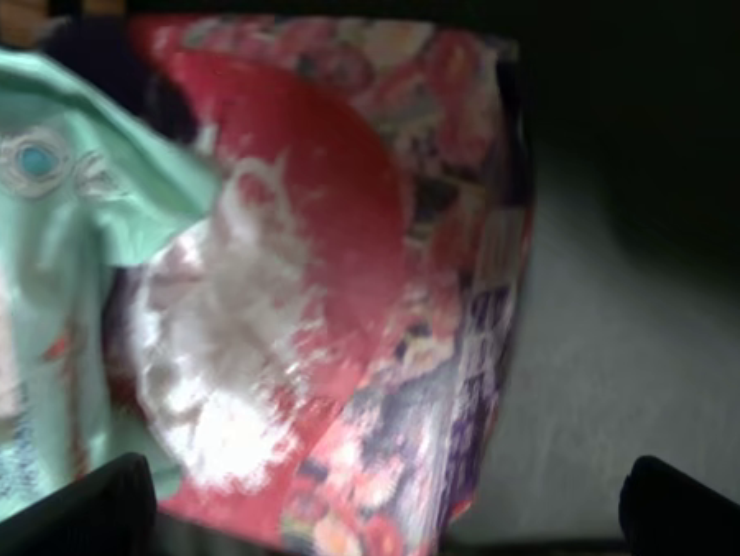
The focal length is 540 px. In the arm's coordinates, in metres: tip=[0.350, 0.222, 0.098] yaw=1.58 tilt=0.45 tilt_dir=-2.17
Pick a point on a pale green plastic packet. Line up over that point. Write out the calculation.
Pale green plastic packet: at (2, 155)
Spot straight below the gripper: (414, 437)
Gap right in the image ≈ -0.073 m
Gap up in the image ≈ 0.057 m
Image right, in the arm's axes = (cos(yaw), sin(yaw)) = (cos(1.58), sin(1.58)) = (-0.009, 1.000)
Image up, in the arm's axes = (-sin(yaw), cos(yaw)) = (-1.000, -0.009)
Move = gap right × image right + gap up × image up = -0.073 × (-0.009, 1.000) + 0.057 × (-1.000, -0.009) = (-0.056, -0.074) m
New position = tip + move = (0.350, 0.222) + (-0.056, -0.074) = (0.294, 0.148) m
Length of the move = √((-0.056)² + (-0.074)²) = 0.093 m
Lined up before moving (within 0.02 m)? 0.093 ≥ 0.02, so no
